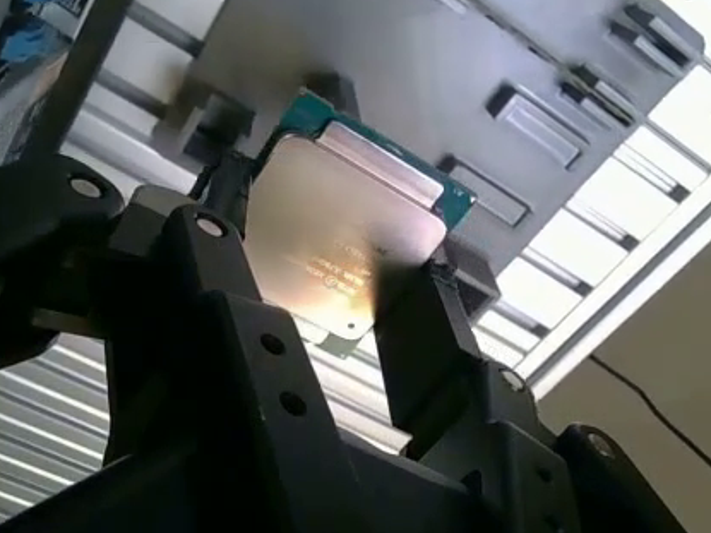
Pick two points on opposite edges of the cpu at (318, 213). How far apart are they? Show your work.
Real size ≈ 3.6 cm
Edges: (253, 172), (401, 265)
Size in the image = √((401 - 253)² + (265 - 172)²) = 175 px
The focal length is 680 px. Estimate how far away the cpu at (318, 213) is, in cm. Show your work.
Depth = focal length × real size / size in the image = 680 × 3.6 / 175 = 14.0 cm
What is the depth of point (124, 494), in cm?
6.9
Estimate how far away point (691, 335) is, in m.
1.477
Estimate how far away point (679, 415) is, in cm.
160.6
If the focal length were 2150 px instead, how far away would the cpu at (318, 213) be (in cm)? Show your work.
Depth = focal length × real size / size in the image = 2150 × 3.6 / 175 = 44.2 cm
